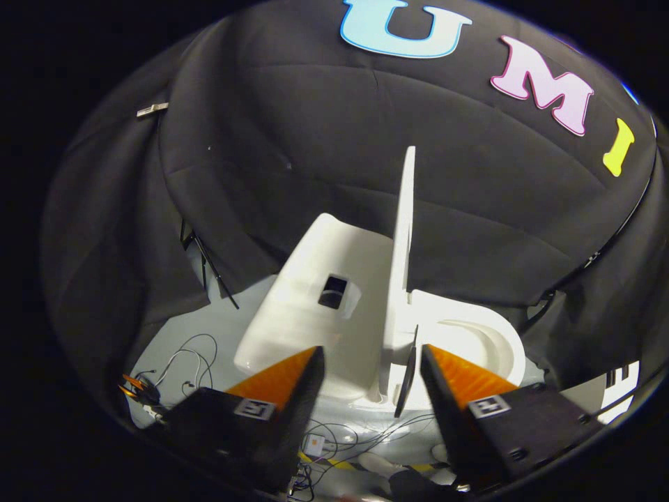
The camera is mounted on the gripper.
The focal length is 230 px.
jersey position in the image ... jersey not visible
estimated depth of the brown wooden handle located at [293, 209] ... not in the image
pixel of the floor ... [228, 328]
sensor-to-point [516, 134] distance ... 38.3 centimeters
